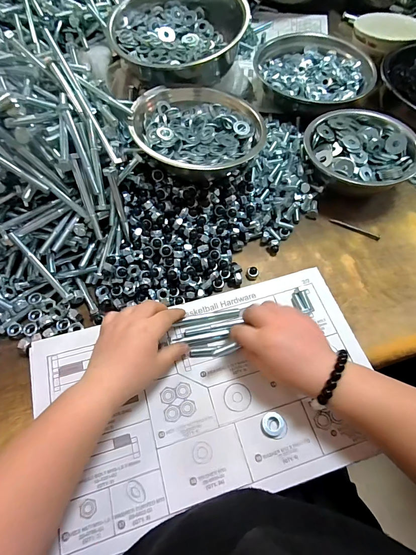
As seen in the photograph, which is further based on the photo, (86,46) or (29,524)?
(86,46)

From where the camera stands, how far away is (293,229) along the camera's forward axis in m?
0.476

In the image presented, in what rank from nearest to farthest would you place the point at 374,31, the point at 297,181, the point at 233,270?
the point at 233,270 < the point at 297,181 < the point at 374,31

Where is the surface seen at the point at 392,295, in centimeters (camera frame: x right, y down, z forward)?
(26.1, 2.6, 42.8)

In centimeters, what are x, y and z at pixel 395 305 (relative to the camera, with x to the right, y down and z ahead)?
(26.1, 3.9, 42.1)

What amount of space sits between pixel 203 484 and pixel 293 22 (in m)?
0.977

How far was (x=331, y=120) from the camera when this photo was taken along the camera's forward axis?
0.502m

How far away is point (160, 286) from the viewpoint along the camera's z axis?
411mm

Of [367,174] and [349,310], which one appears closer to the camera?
[349,310]

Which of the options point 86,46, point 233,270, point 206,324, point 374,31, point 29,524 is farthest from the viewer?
point 374,31

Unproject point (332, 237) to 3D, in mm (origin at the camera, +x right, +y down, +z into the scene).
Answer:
(193, -63, 469)

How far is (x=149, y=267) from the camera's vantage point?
0.418 metres

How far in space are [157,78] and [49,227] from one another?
0.982 ft

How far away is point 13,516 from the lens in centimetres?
21.1

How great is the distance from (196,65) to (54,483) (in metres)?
0.560

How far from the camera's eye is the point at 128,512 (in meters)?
0.292

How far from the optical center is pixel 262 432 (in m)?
0.330

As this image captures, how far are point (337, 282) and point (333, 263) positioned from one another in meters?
0.031

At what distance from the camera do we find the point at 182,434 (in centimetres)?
32.7

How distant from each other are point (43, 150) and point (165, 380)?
31.2 centimetres

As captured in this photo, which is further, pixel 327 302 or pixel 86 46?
pixel 86 46

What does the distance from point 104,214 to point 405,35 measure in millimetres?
709

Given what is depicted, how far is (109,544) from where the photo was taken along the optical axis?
0.911 feet
